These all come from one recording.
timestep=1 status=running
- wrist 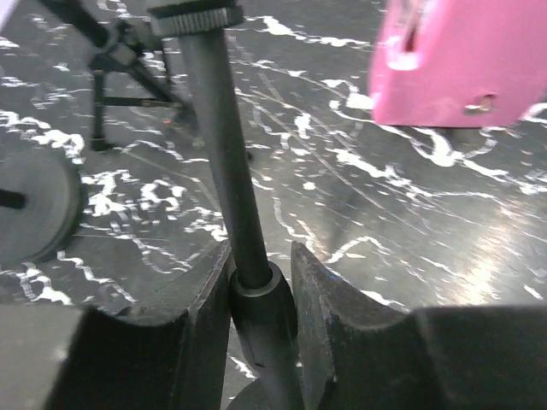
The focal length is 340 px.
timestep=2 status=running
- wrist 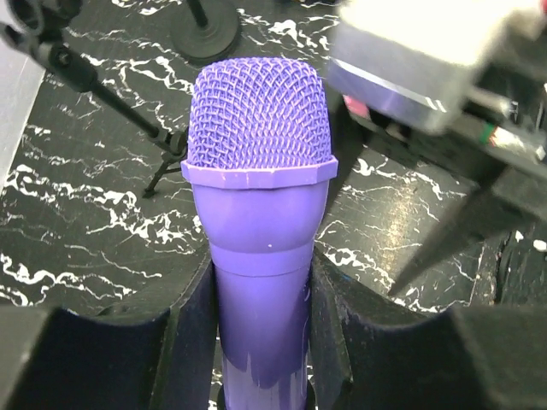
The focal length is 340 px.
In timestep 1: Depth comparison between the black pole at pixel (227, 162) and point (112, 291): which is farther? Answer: Point (112, 291)
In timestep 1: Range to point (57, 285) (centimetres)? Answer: 31.5 centimeters
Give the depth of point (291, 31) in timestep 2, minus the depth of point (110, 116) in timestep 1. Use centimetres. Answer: 16.4 centimeters
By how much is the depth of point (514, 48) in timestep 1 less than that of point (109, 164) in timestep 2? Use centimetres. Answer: 32.2 centimeters
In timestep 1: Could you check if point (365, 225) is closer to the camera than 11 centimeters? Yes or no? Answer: No
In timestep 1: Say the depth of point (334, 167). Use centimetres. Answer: 26.7 centimeters
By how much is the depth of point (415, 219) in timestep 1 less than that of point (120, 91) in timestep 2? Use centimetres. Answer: 27.2 centimeters
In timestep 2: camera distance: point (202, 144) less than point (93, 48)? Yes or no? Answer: Yes
